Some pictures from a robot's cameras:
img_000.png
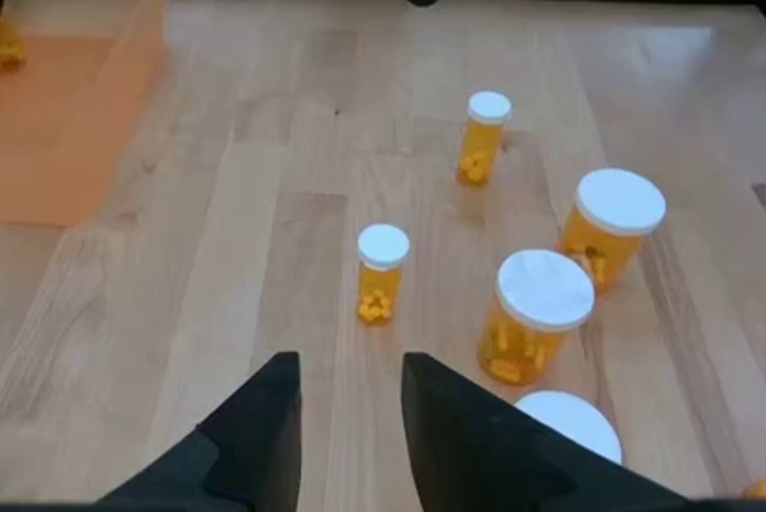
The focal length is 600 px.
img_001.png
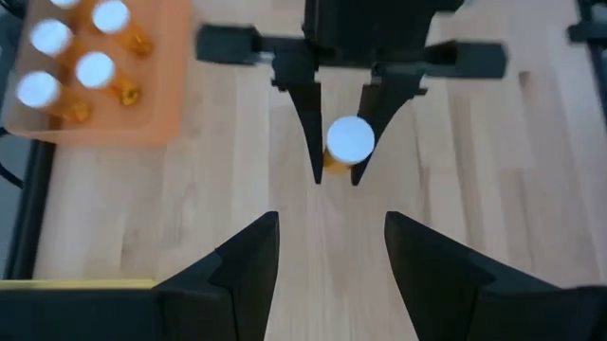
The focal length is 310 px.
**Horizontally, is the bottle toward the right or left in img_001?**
left

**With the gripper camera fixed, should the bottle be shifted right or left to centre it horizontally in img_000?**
left

